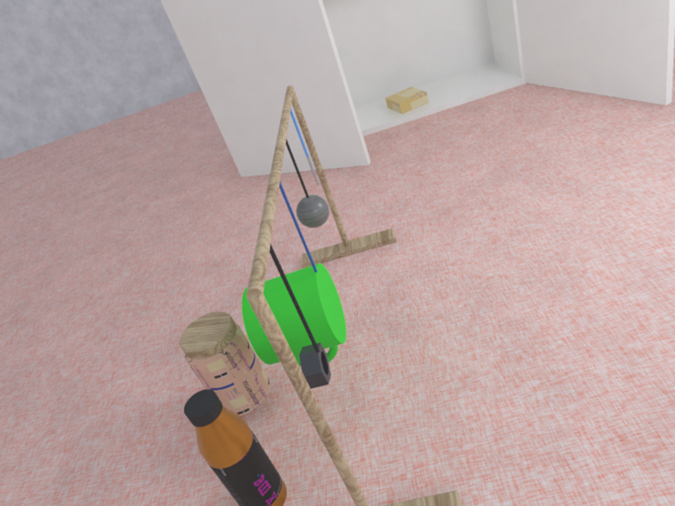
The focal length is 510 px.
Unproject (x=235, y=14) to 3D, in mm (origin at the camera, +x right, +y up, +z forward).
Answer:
(-200, 470, 1007)

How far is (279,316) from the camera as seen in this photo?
51.0cm

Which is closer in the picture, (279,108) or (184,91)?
(279,108)

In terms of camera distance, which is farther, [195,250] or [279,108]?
[279,108]

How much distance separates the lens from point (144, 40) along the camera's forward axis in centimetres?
225.0

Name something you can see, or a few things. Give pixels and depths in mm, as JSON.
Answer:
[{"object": "mug", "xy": [314, 307], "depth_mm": 502}, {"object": "bottle", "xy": [234, 452], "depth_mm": 447}, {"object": "nut", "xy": [315, 366], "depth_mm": 428}, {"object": "ball", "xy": [312, 211], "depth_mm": 589}]

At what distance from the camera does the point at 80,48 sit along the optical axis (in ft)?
7.38

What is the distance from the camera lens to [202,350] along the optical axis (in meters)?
0.56

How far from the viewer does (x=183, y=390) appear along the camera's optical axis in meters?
0.69

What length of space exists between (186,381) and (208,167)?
33.27 inches

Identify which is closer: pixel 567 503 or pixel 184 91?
pixel 567 503

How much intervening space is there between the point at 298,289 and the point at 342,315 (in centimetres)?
8.1

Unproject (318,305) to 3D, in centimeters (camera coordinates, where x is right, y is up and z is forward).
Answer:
(-1.9, -5.2, 50.2)

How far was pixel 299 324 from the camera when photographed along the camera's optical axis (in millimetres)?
506

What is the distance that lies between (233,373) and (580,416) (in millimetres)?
362

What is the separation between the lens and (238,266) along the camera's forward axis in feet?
3.01

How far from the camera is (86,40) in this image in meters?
2.23

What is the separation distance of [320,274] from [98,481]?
37.0cm
